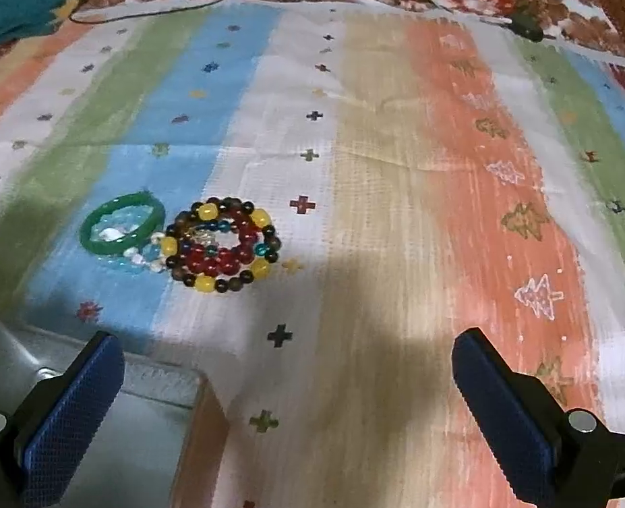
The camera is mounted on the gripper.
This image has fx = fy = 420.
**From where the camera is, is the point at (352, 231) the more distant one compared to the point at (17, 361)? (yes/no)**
Yes

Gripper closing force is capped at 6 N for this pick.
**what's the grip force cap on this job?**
6 N

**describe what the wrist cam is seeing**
A striped cloth in white, blue, green, beige and orange, printed with small crosses, stars and tree shapes, covers the surface. A green ring and some beaded jewelry lie on it toward the left, and an open grey container is at the lower left. Two dark gripper fingers with blue textured pads show at the bottom corners.

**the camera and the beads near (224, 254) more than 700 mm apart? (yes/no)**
No

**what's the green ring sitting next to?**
It's next to a cluster of dark, red and yellow beads on the striped cloth.

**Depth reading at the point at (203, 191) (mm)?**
333 mm

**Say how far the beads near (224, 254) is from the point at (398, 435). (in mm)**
169 mm

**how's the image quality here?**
Slightly soft, with shadows near the bottom

